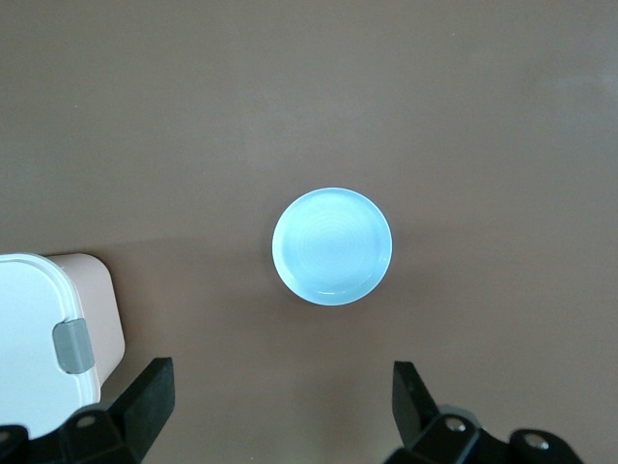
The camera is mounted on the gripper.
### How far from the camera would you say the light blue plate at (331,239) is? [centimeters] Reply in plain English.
The z-distance from the camera to the light blue plate at (331,239) is 58.7 cm.

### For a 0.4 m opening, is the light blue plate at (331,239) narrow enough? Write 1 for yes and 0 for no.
1

